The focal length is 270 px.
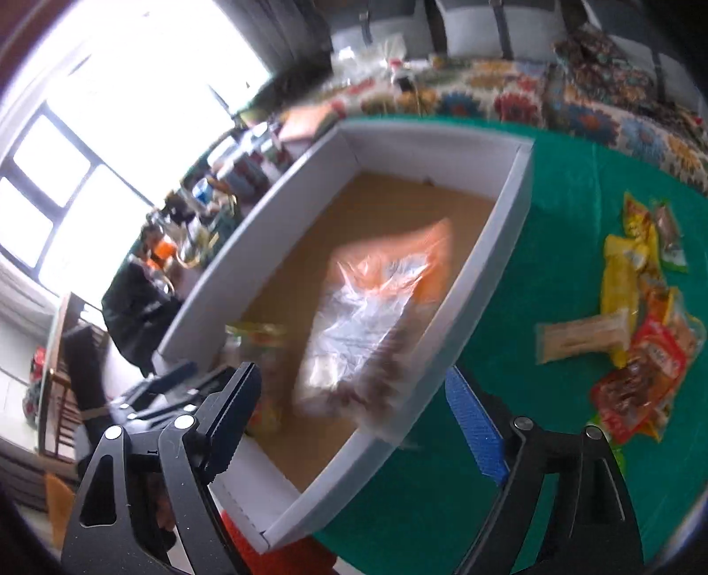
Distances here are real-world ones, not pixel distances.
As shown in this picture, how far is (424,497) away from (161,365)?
0.345 meters

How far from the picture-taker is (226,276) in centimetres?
34.4

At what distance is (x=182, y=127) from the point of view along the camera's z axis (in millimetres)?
2114

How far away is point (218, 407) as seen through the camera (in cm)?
7.9

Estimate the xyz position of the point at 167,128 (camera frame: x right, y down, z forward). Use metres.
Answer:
(-1.920, -1.727, 1.999)

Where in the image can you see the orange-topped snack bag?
[375, 305]

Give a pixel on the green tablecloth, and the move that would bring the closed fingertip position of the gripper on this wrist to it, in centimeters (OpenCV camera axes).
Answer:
[567, 212], offset (27.2, -13.9, 12.4)

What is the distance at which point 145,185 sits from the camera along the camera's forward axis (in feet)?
6.939

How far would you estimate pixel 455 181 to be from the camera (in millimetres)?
334

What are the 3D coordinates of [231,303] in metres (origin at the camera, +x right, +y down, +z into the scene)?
(-0.167, 0.015, 0.360)

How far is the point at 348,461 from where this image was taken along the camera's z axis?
156mm

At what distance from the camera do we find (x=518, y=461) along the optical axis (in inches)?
2.04

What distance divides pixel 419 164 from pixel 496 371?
28.6cm

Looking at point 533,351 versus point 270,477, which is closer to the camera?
point 533,351

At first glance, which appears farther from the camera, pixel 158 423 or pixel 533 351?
pixel 533 351

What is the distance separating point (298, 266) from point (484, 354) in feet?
0.909

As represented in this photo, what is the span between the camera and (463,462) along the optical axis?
0.649ft

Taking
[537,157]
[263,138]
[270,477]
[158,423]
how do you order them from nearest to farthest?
[158,423] < [270,477] < [537,157] < [263,138]

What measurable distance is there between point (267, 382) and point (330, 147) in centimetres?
35.0
